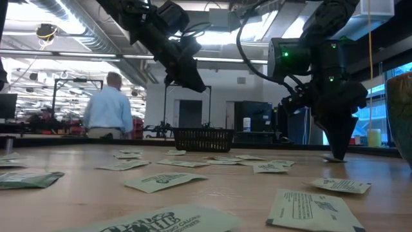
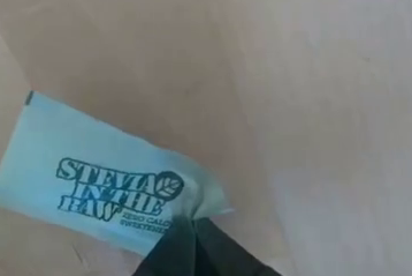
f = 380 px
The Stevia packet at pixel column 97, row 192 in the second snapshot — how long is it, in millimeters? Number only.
52
